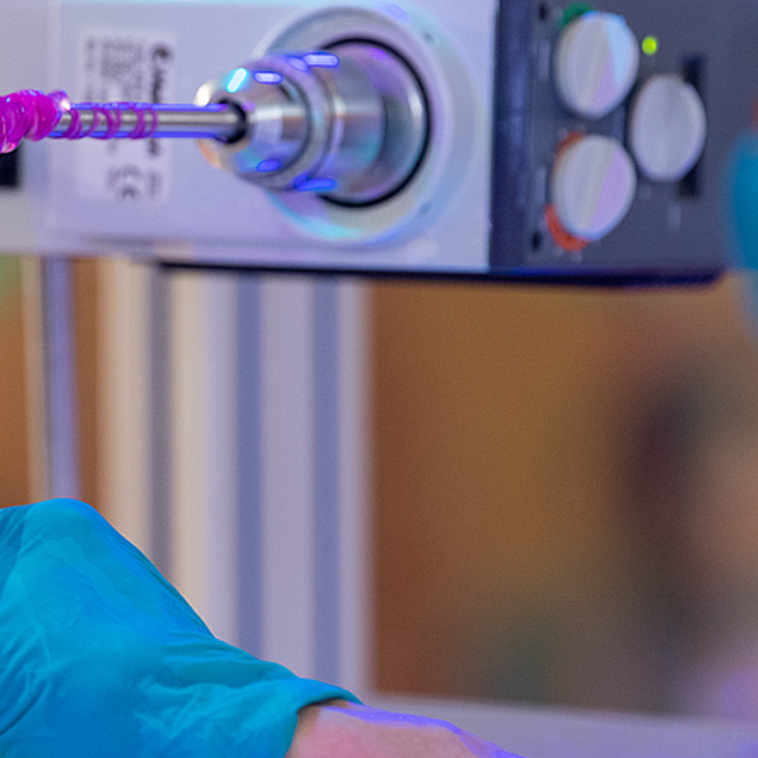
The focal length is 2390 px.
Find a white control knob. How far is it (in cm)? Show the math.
Location: (667, 128)
Opposite edges: (665, 181), (670, 75)
Size in the image = sqrt((670 - 665)^2 + (181 - 75)^2) = 106 px
Actual size: about 3.1 cm
Distance from the camera = focal length * actual size / size in the image = 2390 * 3.1 / 106 = 69.9 cm
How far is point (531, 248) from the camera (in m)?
0.654
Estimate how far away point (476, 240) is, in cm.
65.6
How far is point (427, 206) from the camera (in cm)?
65.9
